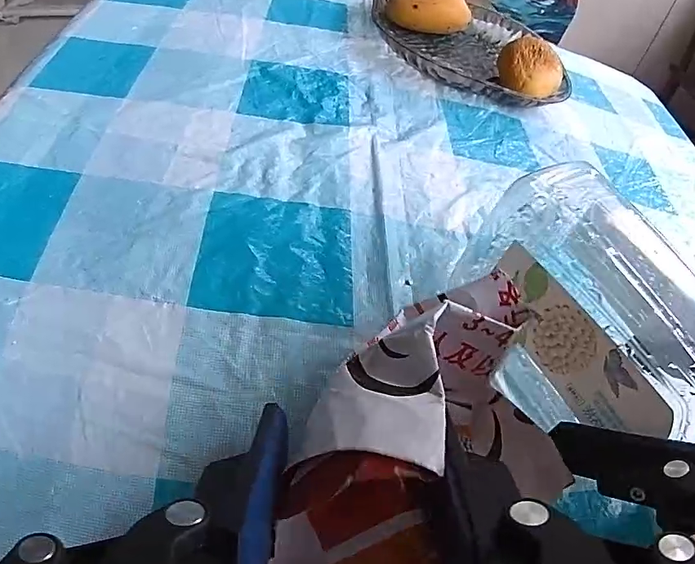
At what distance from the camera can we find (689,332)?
0.115 m

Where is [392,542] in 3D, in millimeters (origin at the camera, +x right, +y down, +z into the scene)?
(8, 49, 86)

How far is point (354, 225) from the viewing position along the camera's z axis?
18.8 cm

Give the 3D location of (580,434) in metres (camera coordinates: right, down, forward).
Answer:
(0.063, 0.041, 0.123)

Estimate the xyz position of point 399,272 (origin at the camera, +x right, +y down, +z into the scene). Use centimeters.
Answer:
(1.9, -0.4, 17.9)

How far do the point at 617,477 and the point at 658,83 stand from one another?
1492 millimetres

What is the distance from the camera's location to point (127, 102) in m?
0.204

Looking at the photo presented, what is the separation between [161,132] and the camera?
19.6cm

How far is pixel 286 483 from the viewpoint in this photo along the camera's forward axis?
0.330ft

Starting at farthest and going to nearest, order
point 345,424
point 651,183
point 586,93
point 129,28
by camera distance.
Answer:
point 586,93 > point 651,183 > point 129,28 > point 345,424

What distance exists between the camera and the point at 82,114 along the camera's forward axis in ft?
0.630

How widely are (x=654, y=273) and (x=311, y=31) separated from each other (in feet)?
0.805

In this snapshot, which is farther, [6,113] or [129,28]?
[129,28]

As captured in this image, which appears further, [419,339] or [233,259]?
[233,259]

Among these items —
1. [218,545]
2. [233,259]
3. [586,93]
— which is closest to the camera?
[218,545]

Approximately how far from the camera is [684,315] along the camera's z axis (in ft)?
0.386

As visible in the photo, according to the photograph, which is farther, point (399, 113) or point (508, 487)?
point (399, 113)

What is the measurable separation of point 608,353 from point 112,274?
149mm

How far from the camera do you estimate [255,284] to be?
0.161 metres

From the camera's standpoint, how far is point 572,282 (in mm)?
129

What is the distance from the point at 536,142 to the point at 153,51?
21.7cm

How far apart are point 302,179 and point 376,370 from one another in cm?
10.7

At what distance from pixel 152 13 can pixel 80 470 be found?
264 mm
